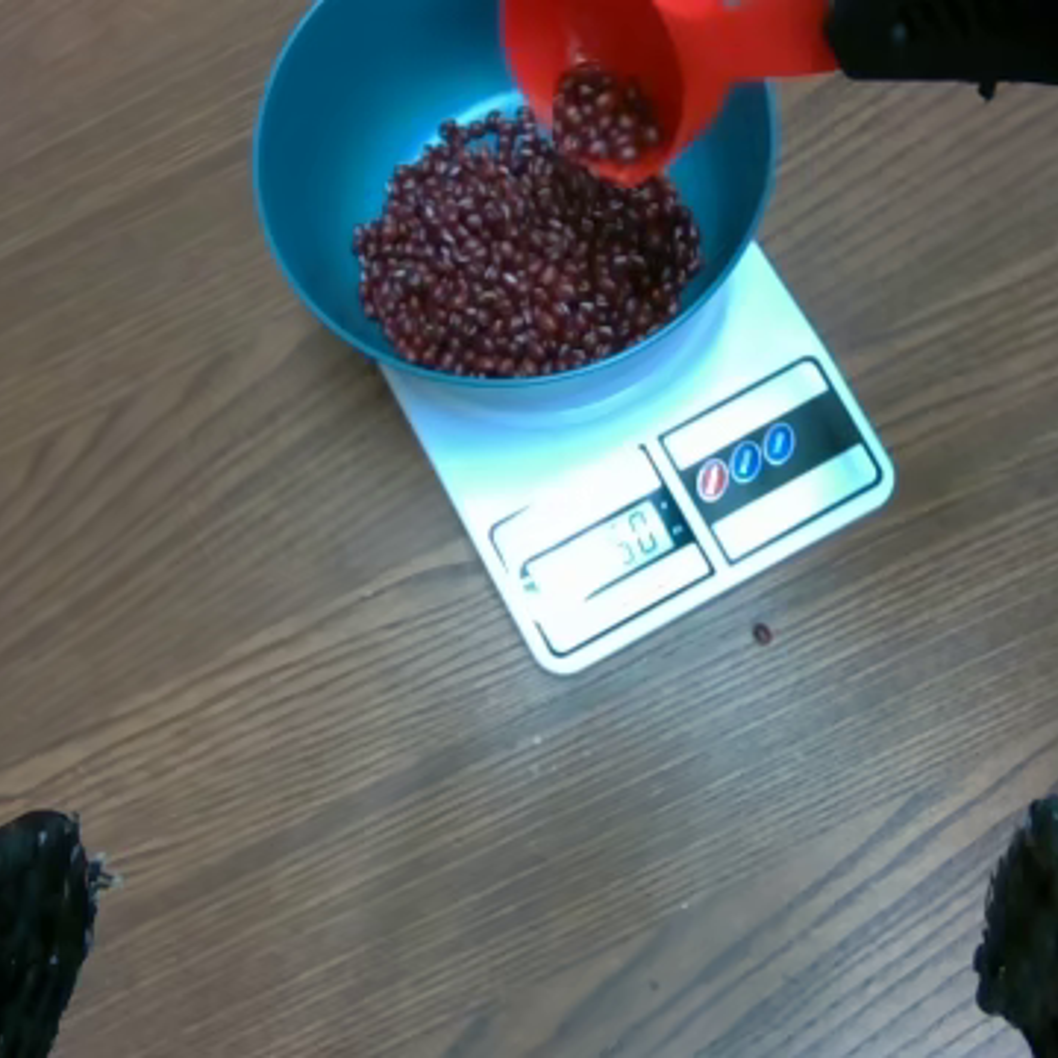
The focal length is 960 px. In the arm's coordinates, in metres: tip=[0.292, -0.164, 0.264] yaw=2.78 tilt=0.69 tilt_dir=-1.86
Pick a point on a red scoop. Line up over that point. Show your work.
Red scoop: at (624, 83)
Spot straight below the gripper: (598, 788)
Error right in the picture ≈ 0.011 m
Error up in the picture ≈ 0.181 m
Picture right, in the arm's axes = (cos(yaw), sin(yaw)) = (cos(2.78), sin(2.78)) = (-0.935, 0.354)
Picture up, in the arm's axes = (-sin(yaw), cos(yaw)) = (-0.354, -0.935)
Move = error right * picture right + error up * picture up = 0.011 * (-0.935, 0.354) + 0.181 * (-0.354, -0.935) = (-0.074, -0.165) m
New position = tip + move = (0.292, -0.164) + (-0.074, -0.165) = (0.218, -0.329) m
Distance to move = sqrt((-0.074)^2 + (-0.165)^2) = 0.181 m
Lined up before moving (within 0.02 m)? 0.181 >= 0.02, so no
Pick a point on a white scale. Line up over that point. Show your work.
White scale: at (648, 468)
Spot straight below the gripper: (598, 788)
Error right in the picture ≈ 0.020 m
Error up in the picture ≈ 0.118 m
Picture right, in the arm's axes = (cos(yaw), sin(yaw)) = (cos(2.78), sin(2.78)) = (-0.935, 0.354)
Picture up, in the arm's axes = (-sin(yaw), cos(yaw)) = (-0.354, -0.935)
Move = error right * picture right + error up * picture up = 0.020 * (-0.935, 0.354) + 0.118 * (-0.354, -0.935) = (-0.060, -0.103) m
New position = tip + move = (0.292, -0.164) + (-0.060, -0.103) = (0.232, -0.267) m
Distance to move = sqrt((-0.060)^2 + (-0.103)^2) = 0.119 m
Lined up before moving (within 0.02 m)? 0.119 >= 0.02, so no
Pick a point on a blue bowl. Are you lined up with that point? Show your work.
Blue bowl: at (512, 180)
Spot straight below the gripper: (598, 788)
Error right in the picture ≈ -0.030 m
Error up in the picture ≈ 0.221 m
Picture right, in the arm's axes = (cos(yaw), sin(yaw)) = (cos(2.78), sin(2.78)) = (-0.935, 0.354)
Picture up, in the arm's axes = (-sin(yaw), cos(yaw)) = (-0.354, -0.935)
Move = error right * picture right + error up * picture up = -0.030 * (-0.935, 0.354) + 0.221 * (-0.354, -0.935) = (-0.050, -0.217) m
New position = tip + move = (0.292, -0.164) + (-0.050, -0.217) = (0.242, -0.381) m
Distance to move = sqrt((-0.050)^2 + (-0.217)^2) = 0.223 m
Lined up (within 0.02 m)? 0.223 >= 0.02, so no
